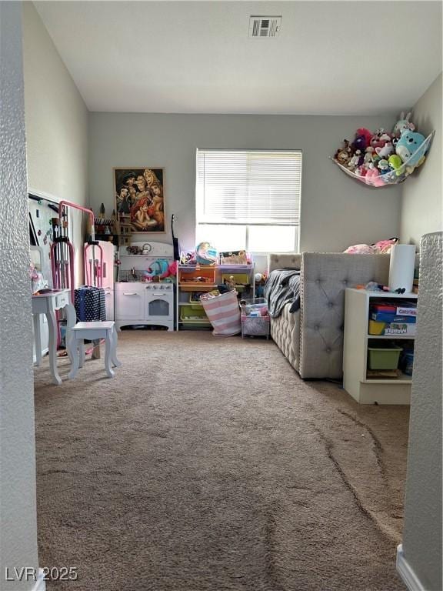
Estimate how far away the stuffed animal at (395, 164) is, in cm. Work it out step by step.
Edges: (397, 154), (397, 175)
Actual size ≈ 23.6 cm
Apparent size = 175 - 154 = 21 px
Focal length ≈ 390 px
Depth = focal length · actual size / apparent size = 390 · 23.6 / 21 = 438.3 cm
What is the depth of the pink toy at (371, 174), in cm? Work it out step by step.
Edges: (372, 165), (372, 185)
Actual size ≈ 23.2 cm
Apparent size = 185 - 165 = 20 px
Depth = focal length · actual size / apparent size = 390 · 23.2 / 20 = 452.4 cm
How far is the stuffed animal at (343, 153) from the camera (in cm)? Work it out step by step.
Edges: (349, 141), (336, 161)
Actual size ≈ 30.4 cm
Apparent size = √((349 - 336)² + (161 - 141)²) = 24 px
Depth = focal length · actual size / apparent size = 390 · 30.4 / 24 = 494.0 cm
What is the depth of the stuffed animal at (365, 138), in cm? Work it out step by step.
Edges: (357, 129), (371, 141)
Actual size ≈ 22.2 cm
Apparent size = √((371 - 357)² + (141 - 129)²) = 18 px
Depth = focal length · actual size / apparent size = 390 · 22.2 / 18 = 481.0 cm
